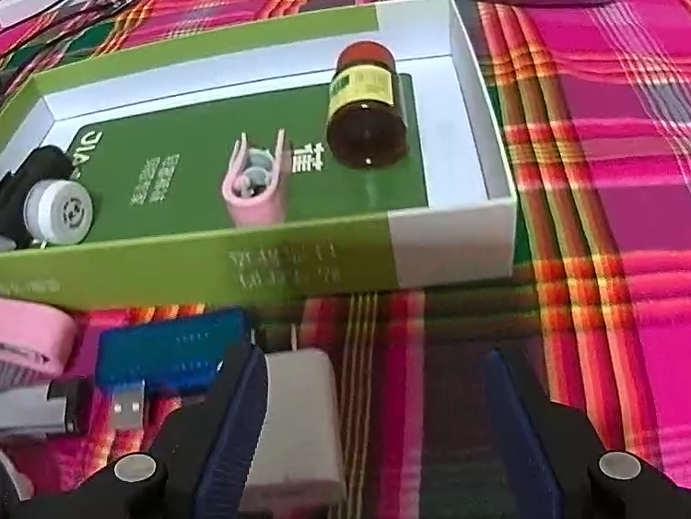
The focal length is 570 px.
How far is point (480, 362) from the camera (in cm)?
16.1
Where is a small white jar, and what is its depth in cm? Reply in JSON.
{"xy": [58, 210], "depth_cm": 20.5}
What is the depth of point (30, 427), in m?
0.151
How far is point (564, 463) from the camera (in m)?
0.078
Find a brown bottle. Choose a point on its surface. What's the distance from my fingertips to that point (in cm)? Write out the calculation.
Where the fingertips would meet: at (375, 370), depth ≈ 12.9 cm
Brown bottle: at (367, 118), depth ≈ 21.0 cm
Ahead = object depth - fingertip depth = 21.0 - 12.9 = 8.1 cm
Right of the fingertips ≈ -0.3 cm
Down from the fingertips ≈ -7.2 cm
Distance = sqrt(ahead^2 + right^2 + down^2) = sqrt(8.1^2 + (-0.3)^2 + (-7.2)^2) = 10.8 cm
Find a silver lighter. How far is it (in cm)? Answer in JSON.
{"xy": [7, 413], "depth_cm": 15.5}
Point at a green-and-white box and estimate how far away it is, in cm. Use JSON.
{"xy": [284, 265], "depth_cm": 17.4}
